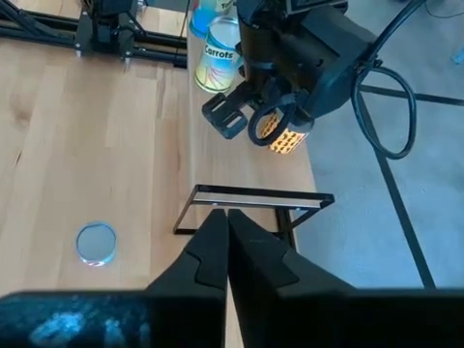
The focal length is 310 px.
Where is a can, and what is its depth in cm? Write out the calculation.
Pixel: (220, 59)
Opposite edges: (210, 92), (233, 18)
Size in the image = sqrt((233 - 210)^2 + (92 - 18)^2) = 77 px
True size: about 11.6 cm
Distance = focal length * true size / size in the image = 310 * 11.6 / 77 = 46.7 cm
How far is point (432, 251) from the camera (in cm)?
170.3
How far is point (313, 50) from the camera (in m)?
0.252
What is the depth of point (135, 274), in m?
0.505
